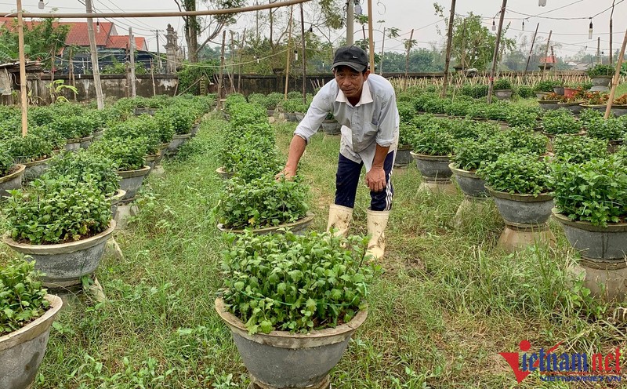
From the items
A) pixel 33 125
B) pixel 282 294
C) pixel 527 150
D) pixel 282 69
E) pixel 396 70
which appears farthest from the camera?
pixel 396 70

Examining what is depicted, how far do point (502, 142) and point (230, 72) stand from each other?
2592 centimetres

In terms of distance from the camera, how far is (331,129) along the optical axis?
1149cm

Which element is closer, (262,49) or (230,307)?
(230,307)

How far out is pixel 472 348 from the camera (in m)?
2.97

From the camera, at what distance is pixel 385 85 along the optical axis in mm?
3715

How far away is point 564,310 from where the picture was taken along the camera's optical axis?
10.4 ft

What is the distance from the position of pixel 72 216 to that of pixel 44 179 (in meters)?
0.74

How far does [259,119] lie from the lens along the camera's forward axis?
925 centimetres

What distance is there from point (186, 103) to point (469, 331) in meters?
14.1

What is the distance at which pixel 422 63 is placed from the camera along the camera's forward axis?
5944cm

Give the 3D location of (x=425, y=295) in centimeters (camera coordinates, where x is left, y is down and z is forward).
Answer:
(-85, 76, 353)

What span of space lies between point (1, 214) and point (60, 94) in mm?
20928

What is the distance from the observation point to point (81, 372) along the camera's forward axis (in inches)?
109

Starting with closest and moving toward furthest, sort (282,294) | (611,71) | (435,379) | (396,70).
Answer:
(282,294)
(435,379)
(611,71)
(396,70)

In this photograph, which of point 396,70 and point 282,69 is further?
point 396,70

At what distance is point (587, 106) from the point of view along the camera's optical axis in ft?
37.1

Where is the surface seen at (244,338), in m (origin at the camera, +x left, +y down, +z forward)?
(0.31, 0.66, 2.13)

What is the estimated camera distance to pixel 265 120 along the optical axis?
31.3 ft

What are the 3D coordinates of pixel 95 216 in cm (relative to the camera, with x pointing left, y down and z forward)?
(157, 16, 334)

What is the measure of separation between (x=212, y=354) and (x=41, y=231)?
145 cm

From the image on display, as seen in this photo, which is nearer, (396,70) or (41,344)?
(41,344)

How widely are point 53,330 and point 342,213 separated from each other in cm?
232
